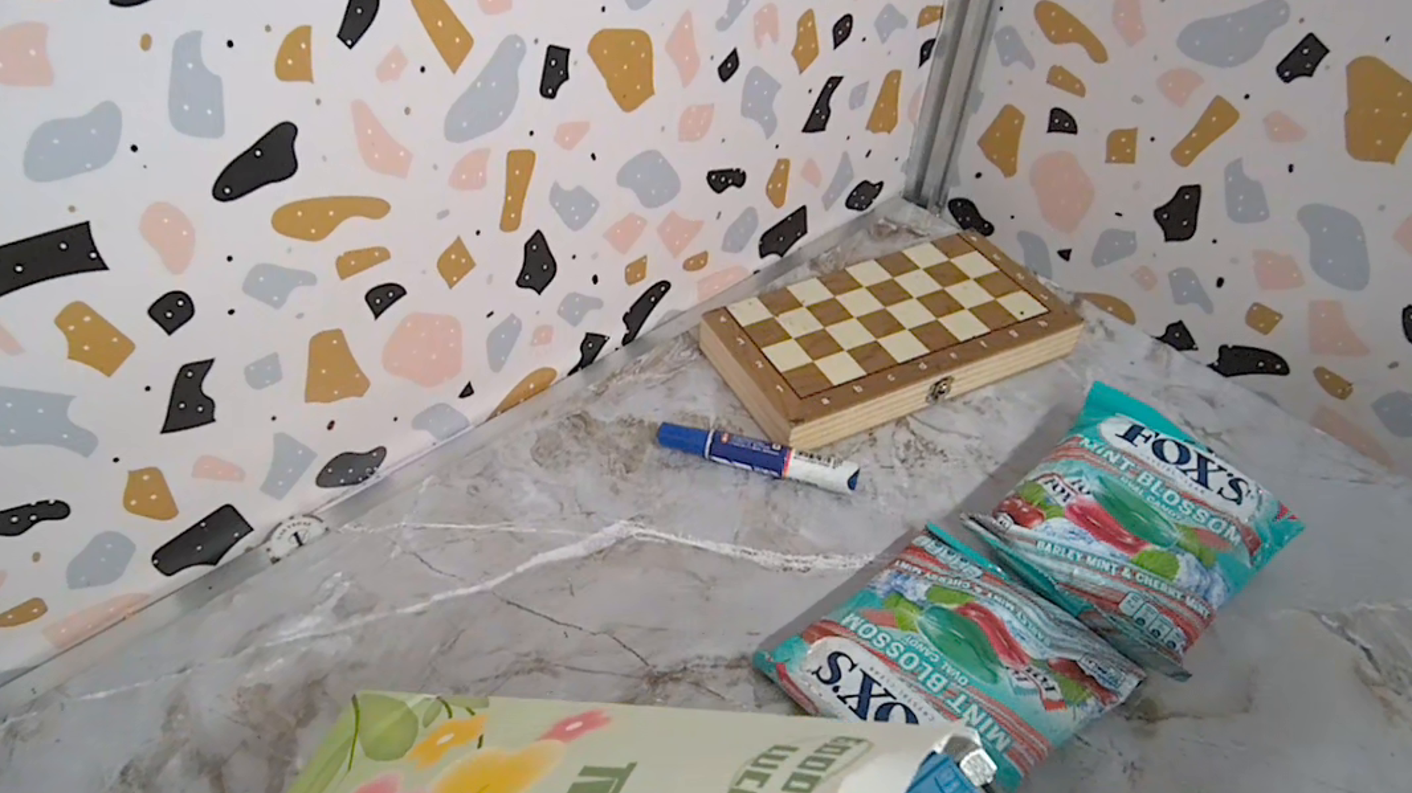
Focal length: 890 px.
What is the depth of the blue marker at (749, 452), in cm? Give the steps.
Real size: about 12.8 cm
Edge pixels: (659, 431), (857, 479)
Size in pixels = sqrt((857 - 659)^2 + (479 - 431)^2) = 204 px
Distance = focal length * real size / size in pixels = 890 * 12.8 / 204 = 55.8 cm
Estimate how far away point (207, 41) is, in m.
0.40
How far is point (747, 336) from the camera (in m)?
0.62
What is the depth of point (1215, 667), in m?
0.48
